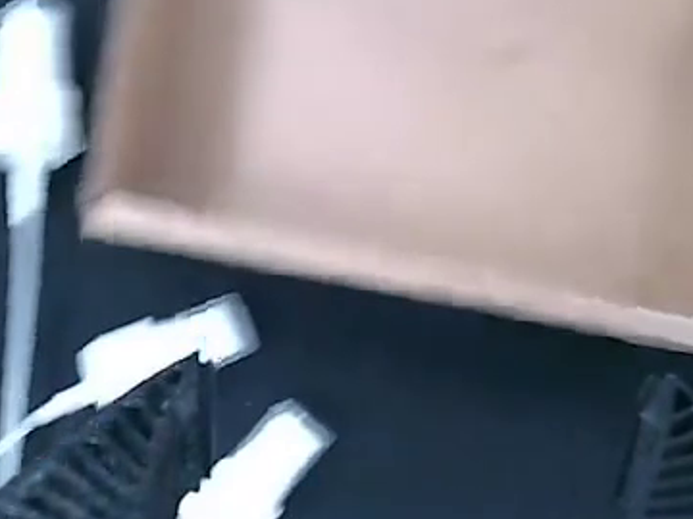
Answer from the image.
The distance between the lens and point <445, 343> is 25.7 cm.
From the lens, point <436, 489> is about 25.6 cm away.
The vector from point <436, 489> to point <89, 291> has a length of 11.5 cm.
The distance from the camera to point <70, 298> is 24.4 cm.
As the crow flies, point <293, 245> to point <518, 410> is 9.3 cm.
